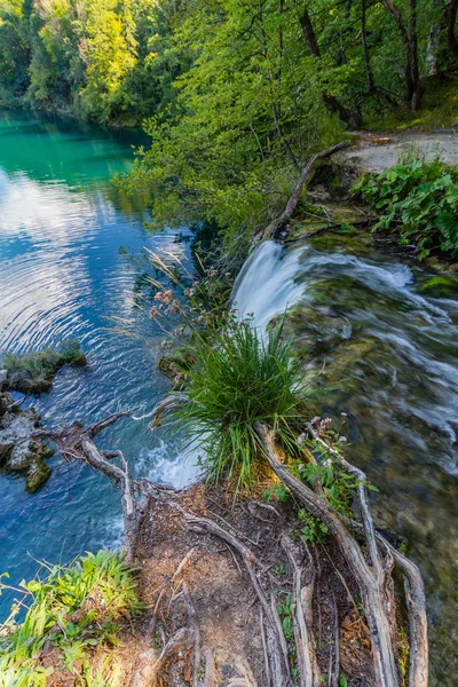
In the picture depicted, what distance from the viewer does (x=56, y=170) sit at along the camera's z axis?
984 inches

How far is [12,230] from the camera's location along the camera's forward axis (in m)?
15.1

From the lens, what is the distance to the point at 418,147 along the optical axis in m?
6.84

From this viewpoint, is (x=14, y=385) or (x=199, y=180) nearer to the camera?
(x=14, y=385)

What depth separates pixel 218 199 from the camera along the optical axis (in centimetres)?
757

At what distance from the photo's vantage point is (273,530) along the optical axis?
2314 millimetres

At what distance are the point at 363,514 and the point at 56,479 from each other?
4881 millimetres

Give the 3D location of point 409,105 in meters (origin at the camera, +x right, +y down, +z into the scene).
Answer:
(4.77, -6.28, 9.27)

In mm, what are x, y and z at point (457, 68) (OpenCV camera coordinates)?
(5813, -7007, 8922)

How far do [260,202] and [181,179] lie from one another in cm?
279

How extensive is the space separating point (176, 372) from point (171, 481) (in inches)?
90.3

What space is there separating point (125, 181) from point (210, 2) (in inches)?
210

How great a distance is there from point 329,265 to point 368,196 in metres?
2.20

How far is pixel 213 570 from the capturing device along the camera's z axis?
222 cm

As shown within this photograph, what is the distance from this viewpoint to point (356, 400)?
299cm

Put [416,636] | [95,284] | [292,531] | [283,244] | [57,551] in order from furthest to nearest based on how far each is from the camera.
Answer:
[95,284]
[283,244]
[57,551]
[292,531]
[416,636]

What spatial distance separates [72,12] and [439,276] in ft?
198

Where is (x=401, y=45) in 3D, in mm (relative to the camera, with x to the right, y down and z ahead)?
(4554, -7882, 9266)

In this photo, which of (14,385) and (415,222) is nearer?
(415,222)

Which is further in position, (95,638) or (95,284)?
(95,284)

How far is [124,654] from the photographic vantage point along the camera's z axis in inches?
70.5

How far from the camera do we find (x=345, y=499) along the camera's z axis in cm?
228

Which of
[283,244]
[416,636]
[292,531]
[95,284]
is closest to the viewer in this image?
[416,636]
